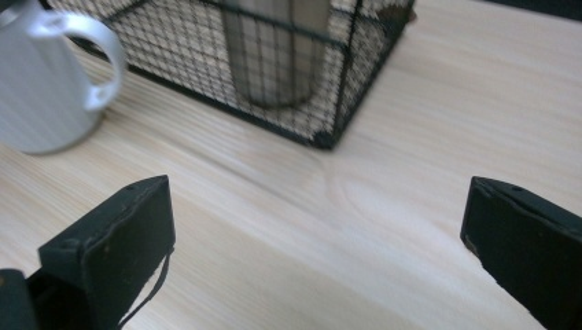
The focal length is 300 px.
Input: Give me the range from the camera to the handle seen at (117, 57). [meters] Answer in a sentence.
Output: The depth is 0.219 meters.
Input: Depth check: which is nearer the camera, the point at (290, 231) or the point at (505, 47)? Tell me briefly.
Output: Closer: the point at (290, 231)
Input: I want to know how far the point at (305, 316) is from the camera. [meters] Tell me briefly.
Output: 0.178 meters, roughly.
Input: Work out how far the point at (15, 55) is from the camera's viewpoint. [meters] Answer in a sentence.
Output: It's about 0.191 meters away.
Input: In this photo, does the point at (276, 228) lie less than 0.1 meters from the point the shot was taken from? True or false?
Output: false
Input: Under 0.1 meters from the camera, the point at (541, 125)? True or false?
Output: false
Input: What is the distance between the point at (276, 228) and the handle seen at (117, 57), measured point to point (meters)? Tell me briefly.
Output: Approximately 0.172 meters.
